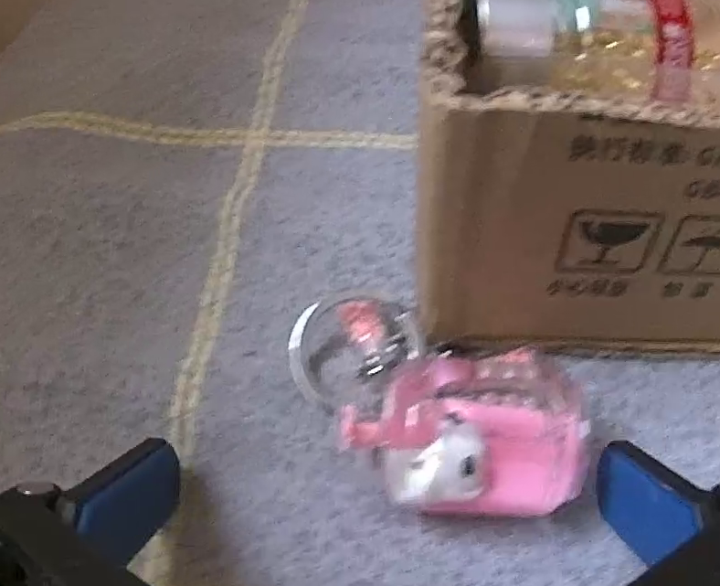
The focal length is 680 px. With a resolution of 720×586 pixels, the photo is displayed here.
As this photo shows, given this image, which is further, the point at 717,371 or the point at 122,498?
the point at 717,371

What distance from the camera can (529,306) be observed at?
0.152m

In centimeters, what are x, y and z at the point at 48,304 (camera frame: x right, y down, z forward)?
(-8.8, 0.4, 18.0)

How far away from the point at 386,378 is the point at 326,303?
2.8 cm

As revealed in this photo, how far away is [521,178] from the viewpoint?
12.1cm

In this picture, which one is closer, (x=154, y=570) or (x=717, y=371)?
(x=154, y=570)

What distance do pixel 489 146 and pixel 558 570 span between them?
0.300ft

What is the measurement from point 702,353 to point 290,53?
18.2 centimetres

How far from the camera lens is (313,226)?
0.650ft

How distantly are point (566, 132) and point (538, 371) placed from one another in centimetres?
5.2

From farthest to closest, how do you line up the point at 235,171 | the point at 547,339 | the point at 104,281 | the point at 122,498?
the point at 235,171 > the point at 104,281 > the point at 547,339 > the point at 122,498

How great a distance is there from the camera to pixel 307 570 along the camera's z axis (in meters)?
0.139

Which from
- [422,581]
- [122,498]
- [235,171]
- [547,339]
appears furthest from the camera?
[235,171]

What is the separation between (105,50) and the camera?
255mm

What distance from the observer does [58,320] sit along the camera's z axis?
6.95 inches

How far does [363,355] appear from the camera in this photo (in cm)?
17.0

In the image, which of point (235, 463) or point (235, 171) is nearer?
point (235, 463)

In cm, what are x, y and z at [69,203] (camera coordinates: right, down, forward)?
(-9.3, -2.8, 20.3)

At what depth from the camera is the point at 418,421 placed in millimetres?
137

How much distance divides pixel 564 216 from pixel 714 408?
2.96 inches

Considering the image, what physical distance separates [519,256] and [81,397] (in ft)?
0.369

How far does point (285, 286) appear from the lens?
18.5cm

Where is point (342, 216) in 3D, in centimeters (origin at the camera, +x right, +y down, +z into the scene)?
(-0.5, -2.3, 20.0)
